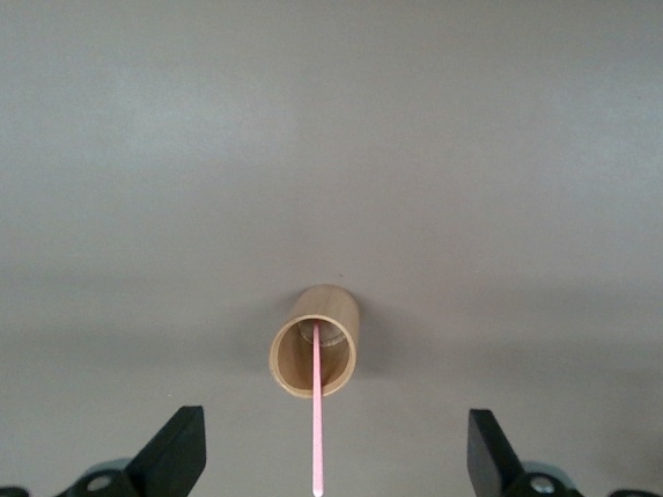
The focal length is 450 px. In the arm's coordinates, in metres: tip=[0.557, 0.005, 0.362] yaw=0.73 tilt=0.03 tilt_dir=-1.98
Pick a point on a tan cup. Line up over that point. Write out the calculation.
Tan cup: at (328, 304)
Going straight down, the gripper lands at: (366, 268)
Error right in the image ≈ -0.036 m
Error up in the image ≈ -0.023 m
Image right, in the arm's axes = (cos(yaw), sin(yaw)) = (cos(0.73), sin(0.73)) = (0.745, 0.667)
Image up, in the arm's axes = (-sin(yaw), cos(yaw)) = (-0.667, 0.745)
Move = error right × image right + error up × image up = -0.036 × (0.745, 0.667) + (-0.023) × (-0.667, 0.745) = (-0.011, -0.041) m
Goal = tip + move = (0.557, 0.005) + (-0.011, -0.041) = (0.546, -0.036) m
Distance to move = √((-0.011)² + (-0.041)²) = 0.042 m
Lined up before moving (within 0.02 m)? 0.042 ≥ 0.02, so no
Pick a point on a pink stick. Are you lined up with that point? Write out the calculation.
Pink stick: at (317, 457)
Going straight down, the gripper lands at: (366, 268)
Error right in the image ≈ -0.035 m
Error up in the image ≈ -0.122 m
Image right, in the arm's axes = (cos(yaw), sin(yaw)) = (cos(0.73), sin(0.73)) = (0.745, 0.667)
Image up, in the arm's axes = (-sin(yaw), cos(yaw)) = (-0.667, 0.745)
Move = error right × image right + error up × image up = -0.035 × (0.745, 0.667) + (-0.122) × (-0.667, 0.745) = (0.055, -0.114) m
Goal = tip + move = (0.557, 0.005) + (0.055, -0.114) = (0.612, -0.109) m
Distance to move = √(0.055² + (-0.114)²) = 0.127 m
Lined up (within 0.02 m)? 0.127 ≥ 0.02, so no
